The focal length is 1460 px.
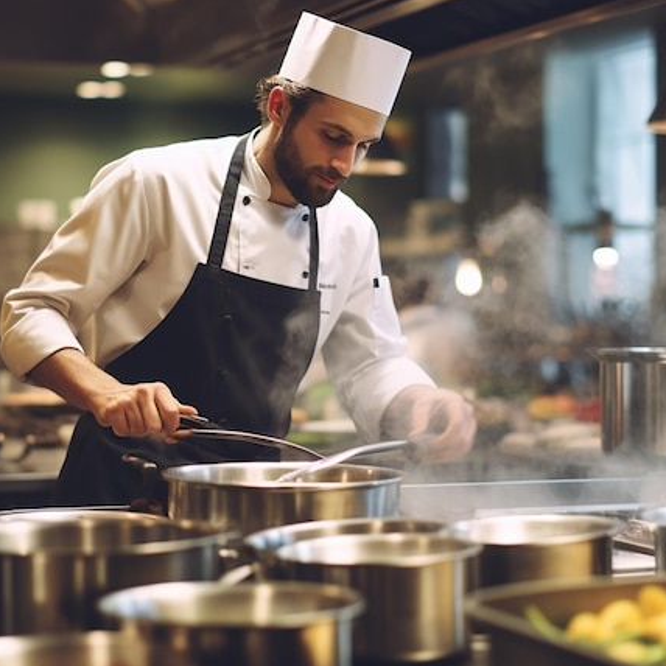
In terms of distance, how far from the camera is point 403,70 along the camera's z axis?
2.99m

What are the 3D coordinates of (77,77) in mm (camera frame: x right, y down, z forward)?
(-1377, -1378, 7799)

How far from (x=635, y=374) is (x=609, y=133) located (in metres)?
5.91

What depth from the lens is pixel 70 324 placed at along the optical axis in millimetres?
2845

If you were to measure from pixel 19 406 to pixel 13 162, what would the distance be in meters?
2.76

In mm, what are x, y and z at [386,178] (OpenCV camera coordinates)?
(350, -1010, 9527)

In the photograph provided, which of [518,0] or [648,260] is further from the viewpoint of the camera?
[648,260]

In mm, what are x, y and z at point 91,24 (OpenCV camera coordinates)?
(-833, -1064, 4989)

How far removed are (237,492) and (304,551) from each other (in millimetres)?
272

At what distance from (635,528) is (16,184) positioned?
663 cm

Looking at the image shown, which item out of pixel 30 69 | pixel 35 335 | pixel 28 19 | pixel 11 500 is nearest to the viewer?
pixel 35 335

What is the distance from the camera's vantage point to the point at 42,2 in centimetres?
499

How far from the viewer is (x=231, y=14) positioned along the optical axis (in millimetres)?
3596

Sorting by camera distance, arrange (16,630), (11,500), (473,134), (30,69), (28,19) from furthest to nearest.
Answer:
1. (473,134)
2. (30,69)
3. (28,19)
4. (11,500)
5. (16,630)

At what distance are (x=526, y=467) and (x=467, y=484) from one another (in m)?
0.92

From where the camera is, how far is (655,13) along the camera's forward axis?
7479 mm

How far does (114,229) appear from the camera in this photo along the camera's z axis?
114 inches

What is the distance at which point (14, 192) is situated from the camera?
8.51m

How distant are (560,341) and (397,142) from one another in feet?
6.52

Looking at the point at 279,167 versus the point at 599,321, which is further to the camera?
the point at 599,321

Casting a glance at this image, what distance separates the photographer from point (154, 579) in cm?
148

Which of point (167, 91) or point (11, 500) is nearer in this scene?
point (11, 500)

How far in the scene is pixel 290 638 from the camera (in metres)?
1.28
